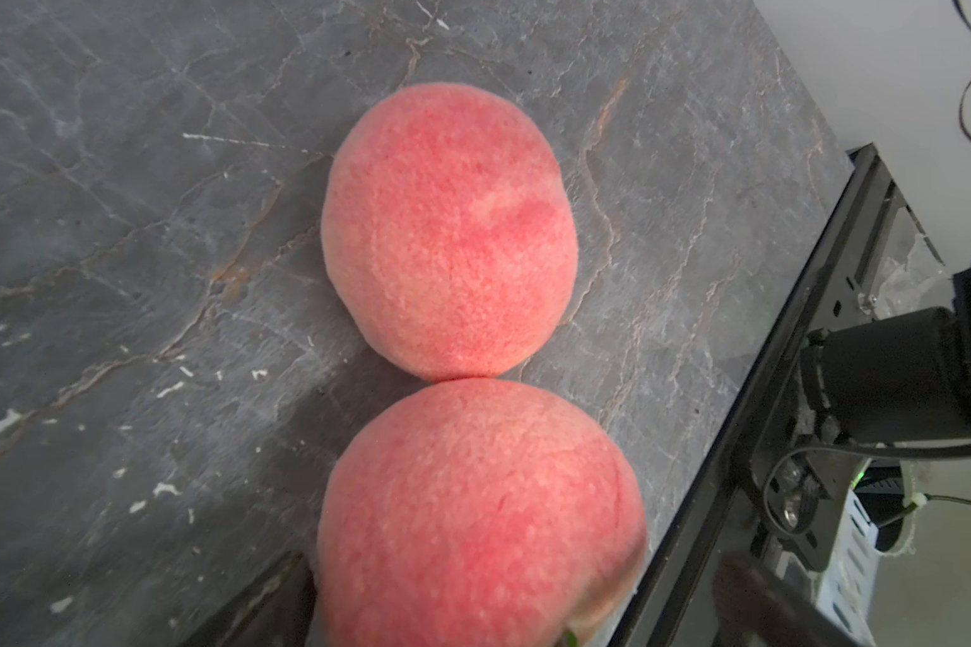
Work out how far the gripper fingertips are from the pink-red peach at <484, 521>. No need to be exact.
about 2 cm

